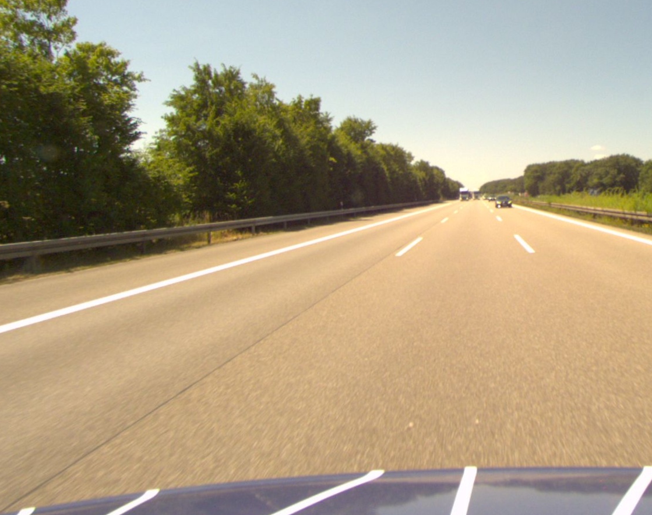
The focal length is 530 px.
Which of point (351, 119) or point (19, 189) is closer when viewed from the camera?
point (19, 189)

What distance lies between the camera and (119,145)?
2045cm

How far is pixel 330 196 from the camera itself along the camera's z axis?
45.2 meters

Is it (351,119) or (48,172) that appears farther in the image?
(351,119)

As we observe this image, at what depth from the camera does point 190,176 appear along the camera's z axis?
82.2 ft

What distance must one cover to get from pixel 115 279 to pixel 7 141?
589 cm

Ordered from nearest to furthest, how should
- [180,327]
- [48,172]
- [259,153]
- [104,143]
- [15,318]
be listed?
[180,327]
[15,318]
[48,172]
[104,143]
[259,153]

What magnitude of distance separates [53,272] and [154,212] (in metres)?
6.03

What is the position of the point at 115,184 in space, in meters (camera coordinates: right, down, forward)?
(-6.68, -2.57, 20.42)

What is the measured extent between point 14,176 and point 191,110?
43.4ft

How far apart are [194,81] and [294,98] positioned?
10.5 metres

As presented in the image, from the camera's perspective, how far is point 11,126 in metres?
16.7

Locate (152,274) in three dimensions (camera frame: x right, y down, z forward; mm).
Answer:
(-3746, 334, 14048)

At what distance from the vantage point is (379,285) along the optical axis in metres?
10.1

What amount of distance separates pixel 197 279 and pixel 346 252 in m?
5.10

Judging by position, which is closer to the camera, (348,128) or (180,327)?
(180,327)

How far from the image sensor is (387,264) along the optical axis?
42.6 feet

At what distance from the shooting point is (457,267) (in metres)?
11.8

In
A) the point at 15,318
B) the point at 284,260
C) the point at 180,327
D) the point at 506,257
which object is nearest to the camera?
the point at 180,327

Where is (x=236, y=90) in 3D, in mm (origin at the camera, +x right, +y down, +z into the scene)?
(-4504, -9138, 30507)

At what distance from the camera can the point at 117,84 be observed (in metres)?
20.9

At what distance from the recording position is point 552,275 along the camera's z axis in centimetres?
972

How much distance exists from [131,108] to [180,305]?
513 inches
